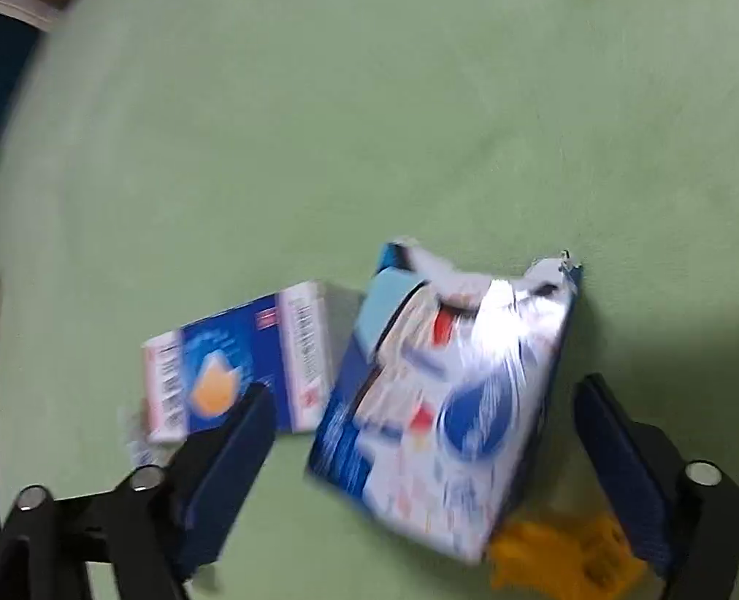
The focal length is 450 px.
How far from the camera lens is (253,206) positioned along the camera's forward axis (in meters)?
0.21

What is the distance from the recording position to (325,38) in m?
0.21

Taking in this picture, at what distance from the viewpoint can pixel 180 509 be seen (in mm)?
74

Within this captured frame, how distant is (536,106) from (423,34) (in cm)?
7.1

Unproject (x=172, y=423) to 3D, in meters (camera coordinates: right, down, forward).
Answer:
(-0.084, 0.053, 0.173)

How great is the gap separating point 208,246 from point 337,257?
3.64 inches

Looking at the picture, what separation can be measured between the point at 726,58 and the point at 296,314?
17.1 cm

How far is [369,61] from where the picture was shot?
18.8 centimetres

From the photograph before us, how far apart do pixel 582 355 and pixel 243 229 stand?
164mm

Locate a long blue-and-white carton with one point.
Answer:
(246, 359)

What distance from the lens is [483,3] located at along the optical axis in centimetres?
15.8

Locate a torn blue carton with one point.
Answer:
[447,406]

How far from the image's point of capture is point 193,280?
9.17 inches

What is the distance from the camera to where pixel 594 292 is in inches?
4.68

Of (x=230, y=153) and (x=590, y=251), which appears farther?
(x=230, y=153)

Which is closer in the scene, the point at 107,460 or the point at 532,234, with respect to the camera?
the point at 532,234

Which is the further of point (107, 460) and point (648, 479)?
point (107, 460)

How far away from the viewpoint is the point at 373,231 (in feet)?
0.55

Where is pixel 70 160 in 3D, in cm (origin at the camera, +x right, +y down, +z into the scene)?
(-39.5, -17.0, 46.9)
